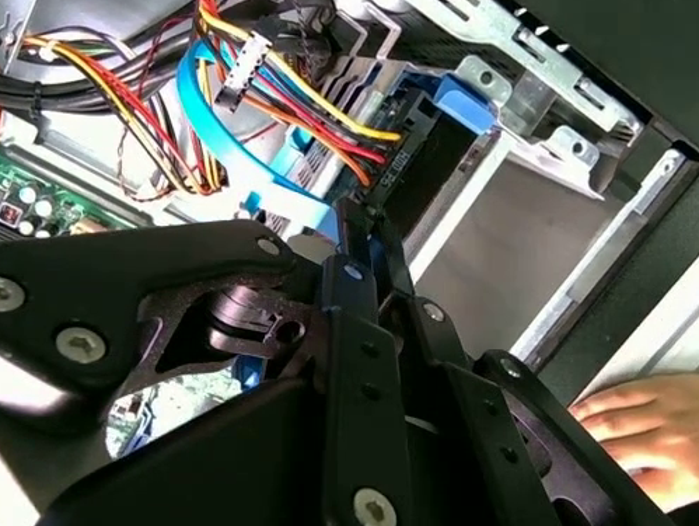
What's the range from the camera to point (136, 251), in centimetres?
Around 9.0 cm.

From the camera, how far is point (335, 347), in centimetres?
Around 9.1 cm.

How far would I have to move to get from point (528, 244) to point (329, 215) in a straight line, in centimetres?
Around 11.0 cm.

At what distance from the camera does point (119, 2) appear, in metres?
Around 0.271 m.

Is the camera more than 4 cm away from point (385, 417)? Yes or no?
Yes.

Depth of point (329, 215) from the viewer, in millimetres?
Around 161 mm.

